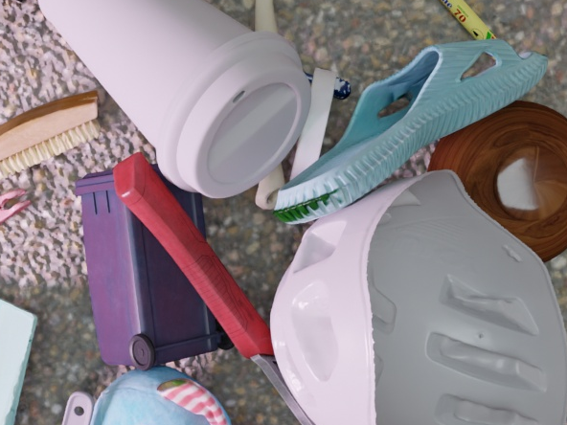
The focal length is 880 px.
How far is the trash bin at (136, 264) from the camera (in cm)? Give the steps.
Endpoints: (109, 170), (149, 368)
Actual span ≈ 16.8 cm
Span in the image = √((149 − 109)² + (368 − 170)²) = 202 px
Distance = focal length × actual span / span in the image = 880 × 16.8 / 202 = 73.2 cm
